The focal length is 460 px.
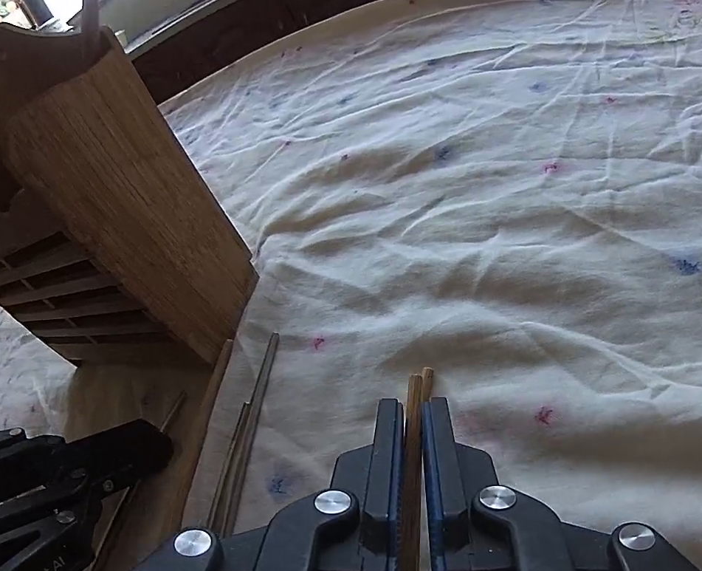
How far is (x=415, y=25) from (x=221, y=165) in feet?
0.684

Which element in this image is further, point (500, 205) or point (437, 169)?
point (437, 169)

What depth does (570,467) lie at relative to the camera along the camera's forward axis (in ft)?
0.370

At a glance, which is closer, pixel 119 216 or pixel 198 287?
pixel 119 216

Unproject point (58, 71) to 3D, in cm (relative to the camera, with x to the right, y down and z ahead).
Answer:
(-12.6, -8.9, 14.6)

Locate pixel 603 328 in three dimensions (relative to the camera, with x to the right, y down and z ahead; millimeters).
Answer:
(84, 14, 134)

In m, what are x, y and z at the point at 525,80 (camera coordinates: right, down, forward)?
(0.105, -0.128, 0.247)

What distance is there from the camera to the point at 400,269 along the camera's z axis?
0.622 feet

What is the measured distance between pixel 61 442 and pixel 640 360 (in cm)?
23.1

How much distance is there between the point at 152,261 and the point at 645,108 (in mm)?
247

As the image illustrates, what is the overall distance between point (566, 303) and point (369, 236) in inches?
3.84

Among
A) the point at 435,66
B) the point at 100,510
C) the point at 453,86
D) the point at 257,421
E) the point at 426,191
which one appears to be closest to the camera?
the point at 100,510

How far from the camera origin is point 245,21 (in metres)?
1.040

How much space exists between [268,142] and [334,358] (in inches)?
8.00

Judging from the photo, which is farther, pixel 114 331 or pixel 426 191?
pixel 426 191

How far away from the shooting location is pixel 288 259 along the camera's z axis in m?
0.224

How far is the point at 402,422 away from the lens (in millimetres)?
111

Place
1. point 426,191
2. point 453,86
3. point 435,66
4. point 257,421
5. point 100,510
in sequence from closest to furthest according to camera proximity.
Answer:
point 100,510 < point 257,421 < point 426,191 < point 453,86 < point 435,66

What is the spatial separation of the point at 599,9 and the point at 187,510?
0.426 meters

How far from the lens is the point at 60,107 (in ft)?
0.405

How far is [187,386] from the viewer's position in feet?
0.652

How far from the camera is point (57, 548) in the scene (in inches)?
4.03

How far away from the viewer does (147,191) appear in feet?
0.534
